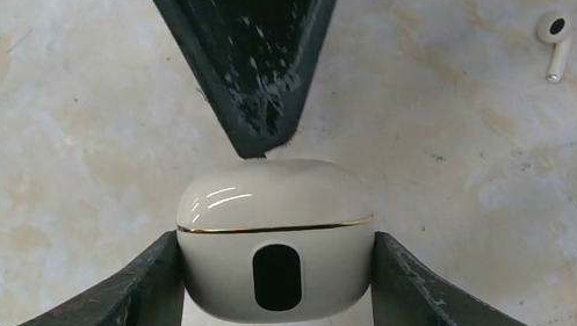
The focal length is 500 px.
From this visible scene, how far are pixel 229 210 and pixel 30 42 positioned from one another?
0.208 meters

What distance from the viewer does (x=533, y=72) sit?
0.234 metres

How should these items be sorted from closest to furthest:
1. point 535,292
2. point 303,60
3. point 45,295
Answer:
point 303,60
point 535,292
point 45,295

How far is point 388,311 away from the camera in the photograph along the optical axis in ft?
0.396

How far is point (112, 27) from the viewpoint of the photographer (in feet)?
0.881

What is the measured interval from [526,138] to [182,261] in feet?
0.565

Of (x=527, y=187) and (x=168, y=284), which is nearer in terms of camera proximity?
(x=168, y=284)

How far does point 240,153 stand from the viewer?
0.104m

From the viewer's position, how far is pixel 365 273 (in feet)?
0.442

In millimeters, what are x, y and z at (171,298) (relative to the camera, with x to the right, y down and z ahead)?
(-28, 32, 119)

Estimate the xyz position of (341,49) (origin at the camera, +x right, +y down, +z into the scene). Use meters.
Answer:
(0.026, -0.056, 0.249)

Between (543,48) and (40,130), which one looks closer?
(543,48)

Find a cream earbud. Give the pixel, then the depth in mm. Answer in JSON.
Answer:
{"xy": [555, 41], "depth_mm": 233}

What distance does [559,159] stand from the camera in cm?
22.5

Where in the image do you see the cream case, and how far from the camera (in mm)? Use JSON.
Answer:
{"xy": [273, 200], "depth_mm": 127}

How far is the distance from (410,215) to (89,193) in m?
0.158

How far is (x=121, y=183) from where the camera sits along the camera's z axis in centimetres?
25.2

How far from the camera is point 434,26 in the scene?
24.4 centimetres

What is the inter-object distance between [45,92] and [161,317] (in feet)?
0.659
